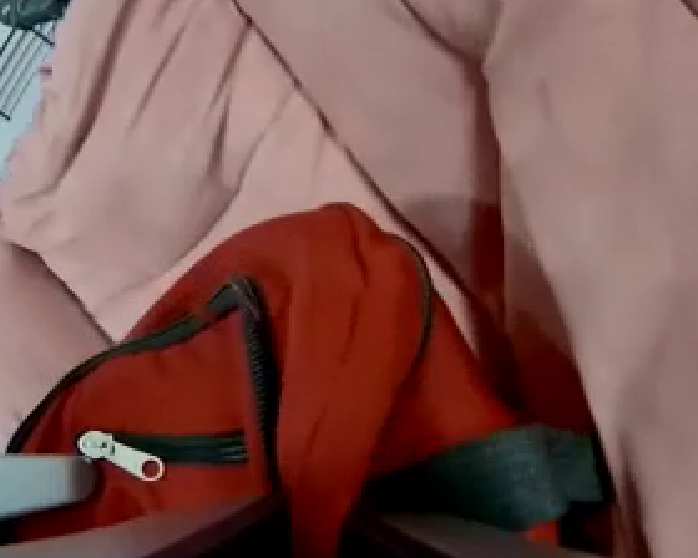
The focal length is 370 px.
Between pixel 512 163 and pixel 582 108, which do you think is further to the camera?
pixel 512 163

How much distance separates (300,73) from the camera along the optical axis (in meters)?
0.261

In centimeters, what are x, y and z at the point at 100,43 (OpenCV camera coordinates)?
(-18.6, -19.0, 23.3)

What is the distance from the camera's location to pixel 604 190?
0.116 m

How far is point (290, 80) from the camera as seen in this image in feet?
0.891

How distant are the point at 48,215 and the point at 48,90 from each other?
0.402 feet

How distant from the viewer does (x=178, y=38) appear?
24.8 cm

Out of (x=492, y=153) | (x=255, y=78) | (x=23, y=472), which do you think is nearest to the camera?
(x=23, y=472)

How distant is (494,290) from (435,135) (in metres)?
0.095

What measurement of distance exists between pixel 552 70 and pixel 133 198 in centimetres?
31.8

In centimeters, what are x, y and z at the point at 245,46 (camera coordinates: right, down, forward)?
(-7.6, -18.3, 26.3)

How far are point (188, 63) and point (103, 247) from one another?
195mm

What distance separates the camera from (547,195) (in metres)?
0.141

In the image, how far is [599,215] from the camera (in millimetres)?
118

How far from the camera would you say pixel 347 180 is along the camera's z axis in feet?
0.902

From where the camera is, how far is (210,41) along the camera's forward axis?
25.5 centimetres

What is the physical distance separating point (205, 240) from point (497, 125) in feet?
0.883

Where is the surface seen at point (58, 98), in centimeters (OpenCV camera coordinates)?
(-24.4, -16.3, 25.5)

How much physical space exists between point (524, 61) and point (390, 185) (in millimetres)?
123

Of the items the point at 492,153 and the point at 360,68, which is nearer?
the point at 492,153

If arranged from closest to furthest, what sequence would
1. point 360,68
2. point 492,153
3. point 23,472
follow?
1. point 23,472
2. point 492,153
3. point 360,68

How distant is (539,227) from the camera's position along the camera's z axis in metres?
0.151

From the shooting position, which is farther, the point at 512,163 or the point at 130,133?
the point at 130,133
